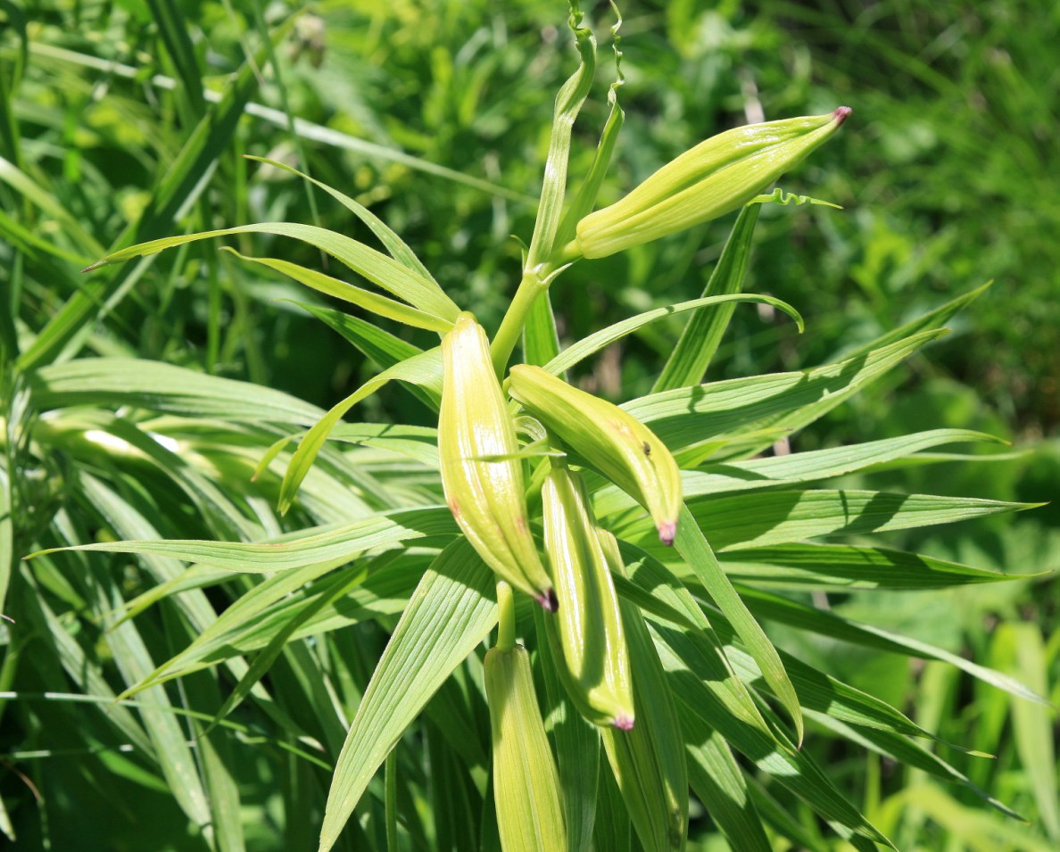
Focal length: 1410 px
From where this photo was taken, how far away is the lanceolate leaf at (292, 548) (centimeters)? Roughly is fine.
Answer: ~31 centimeters.
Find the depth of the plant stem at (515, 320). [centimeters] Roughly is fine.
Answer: ~31 centimeters.
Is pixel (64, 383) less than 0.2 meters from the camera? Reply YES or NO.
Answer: NO.
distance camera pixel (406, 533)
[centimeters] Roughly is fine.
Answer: ~32 centimeters.
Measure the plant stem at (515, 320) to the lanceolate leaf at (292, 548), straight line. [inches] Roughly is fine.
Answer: ~3 inches.
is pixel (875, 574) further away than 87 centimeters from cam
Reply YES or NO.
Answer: NO.
